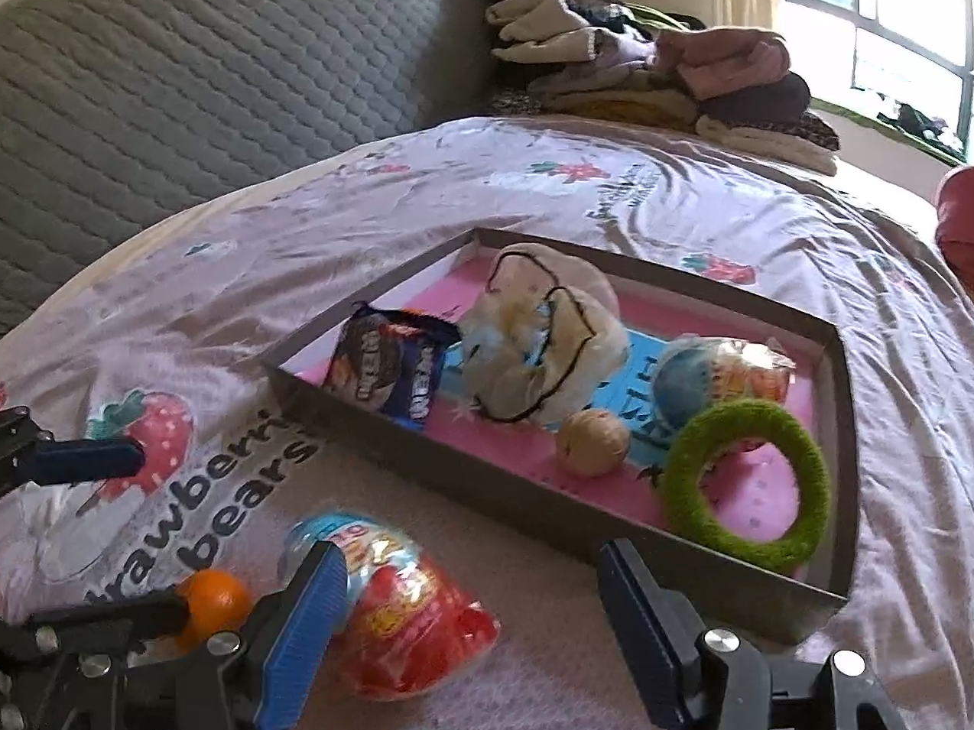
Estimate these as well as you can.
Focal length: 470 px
1. Horizontally in the camera view, the space between the cookie packet at column 397, row 366 and the small tan ball at column 592, row 442 lies on which side of the small tan ball at column 592, row 442, left or right?
left
2. Suppose a detector swapped the horizontal pixel positions of the cookie packet at column 397, row 366 and the small tan ball at column 592, row 442, with x growing rightward. Would the x-value it gives the small tan ball at column 592, row 442 be too small or too large?
too small
3. Scanning the photo from its left edge to its right, does the centre come after or before the tray at column 710, row 572?
before
